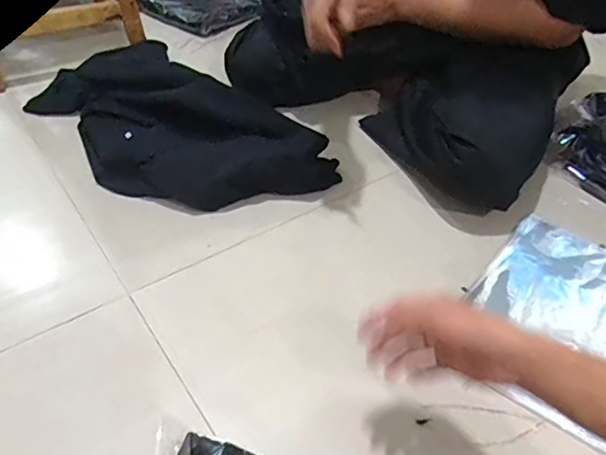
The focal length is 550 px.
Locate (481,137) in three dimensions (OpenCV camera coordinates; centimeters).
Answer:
(26.3, -13.3, 80.7)

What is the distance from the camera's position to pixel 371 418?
2.042 ft

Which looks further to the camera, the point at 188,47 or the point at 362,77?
the point at 188,47

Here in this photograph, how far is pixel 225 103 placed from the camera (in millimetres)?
961

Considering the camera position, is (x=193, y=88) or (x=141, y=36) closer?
(x=193, y=88)

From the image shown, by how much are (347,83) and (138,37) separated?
48.1 cm

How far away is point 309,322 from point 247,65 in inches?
22.02

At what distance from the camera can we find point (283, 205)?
87.0 cm

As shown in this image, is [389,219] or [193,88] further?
[193,88]

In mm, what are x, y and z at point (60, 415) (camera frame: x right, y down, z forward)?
(-270, 210, 611)

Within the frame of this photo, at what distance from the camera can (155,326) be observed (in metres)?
0.707

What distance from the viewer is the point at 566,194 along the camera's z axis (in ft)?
3.068

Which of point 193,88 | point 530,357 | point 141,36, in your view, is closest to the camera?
point 530,357

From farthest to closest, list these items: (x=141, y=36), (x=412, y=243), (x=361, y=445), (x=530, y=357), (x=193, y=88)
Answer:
(x=141, y=36), (x=193, y=88), (x=412, y=243), (x=361, y=445), (x=530, y=357)

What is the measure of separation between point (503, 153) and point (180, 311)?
0.528 m

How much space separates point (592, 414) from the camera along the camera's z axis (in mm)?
404

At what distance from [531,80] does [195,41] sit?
0.760 metres

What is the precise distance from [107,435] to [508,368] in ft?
1.382

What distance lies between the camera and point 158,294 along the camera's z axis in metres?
0.744

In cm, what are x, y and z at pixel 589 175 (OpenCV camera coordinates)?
(47.7, -8.7, 91.3)

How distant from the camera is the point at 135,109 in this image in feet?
3.155

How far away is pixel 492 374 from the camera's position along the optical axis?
454 millimetres

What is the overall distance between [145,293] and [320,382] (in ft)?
0.870
